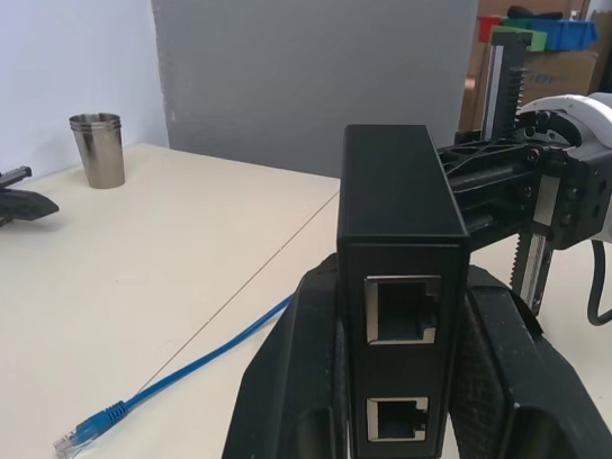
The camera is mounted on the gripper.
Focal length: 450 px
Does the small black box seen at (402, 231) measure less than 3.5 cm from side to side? yes
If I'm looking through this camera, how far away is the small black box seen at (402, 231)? About 2.7 in from the camera.
